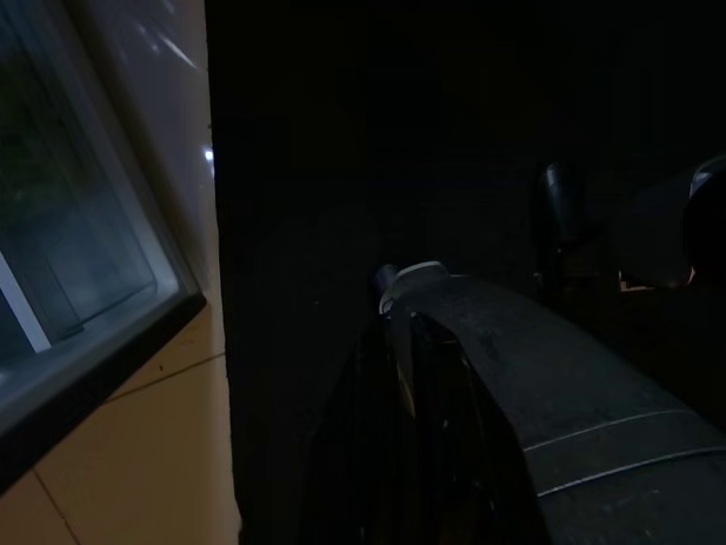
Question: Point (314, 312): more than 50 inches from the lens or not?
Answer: No.

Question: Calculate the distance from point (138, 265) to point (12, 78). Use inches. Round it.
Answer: 8 inches.

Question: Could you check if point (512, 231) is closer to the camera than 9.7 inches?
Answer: No.

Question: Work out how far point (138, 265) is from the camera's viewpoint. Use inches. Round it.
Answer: 21 inches.

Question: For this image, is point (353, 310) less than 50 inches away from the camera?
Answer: Yes.

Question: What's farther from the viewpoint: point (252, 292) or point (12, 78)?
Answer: Point (252, 292).

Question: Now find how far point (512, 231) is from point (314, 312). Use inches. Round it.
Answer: 11 inches.

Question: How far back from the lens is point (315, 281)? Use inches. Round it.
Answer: 24 inches.

